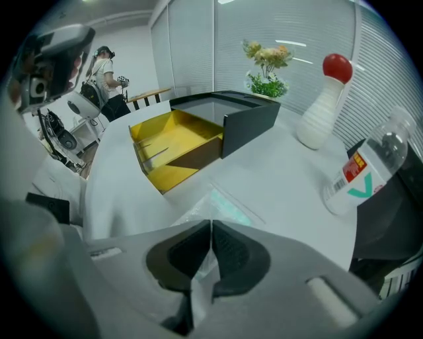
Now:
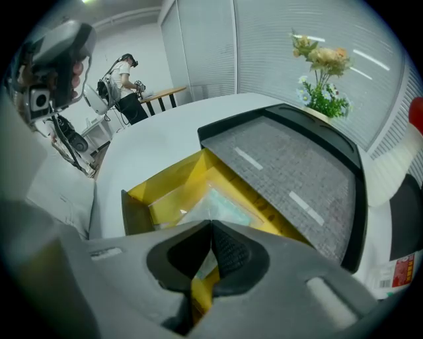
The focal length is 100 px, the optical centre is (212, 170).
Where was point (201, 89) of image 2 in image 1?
[185, 90]
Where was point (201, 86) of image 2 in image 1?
[185, 87]
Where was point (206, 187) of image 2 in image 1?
[173, 130]
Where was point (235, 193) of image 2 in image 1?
[188, 131]
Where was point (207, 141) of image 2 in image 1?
[174, 106]
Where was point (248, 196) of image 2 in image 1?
[195, 131]
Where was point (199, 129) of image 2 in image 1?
[170, 100]
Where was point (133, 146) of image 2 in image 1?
[128, 124]
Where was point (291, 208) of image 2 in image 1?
[200, 114]
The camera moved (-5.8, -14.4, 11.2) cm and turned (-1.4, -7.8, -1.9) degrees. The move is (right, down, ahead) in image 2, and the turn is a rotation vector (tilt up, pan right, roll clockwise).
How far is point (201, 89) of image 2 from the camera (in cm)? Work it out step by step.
Match in image 1: (185, 90)
Lens distortion: too large to triangulate
Estimated depth ≈ 127.7 cm
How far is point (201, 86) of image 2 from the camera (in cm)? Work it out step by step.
Match in image 1: (185, 87)
Lens distortion: too large to triangulate
Estimated depth ≈ 124.1 cm
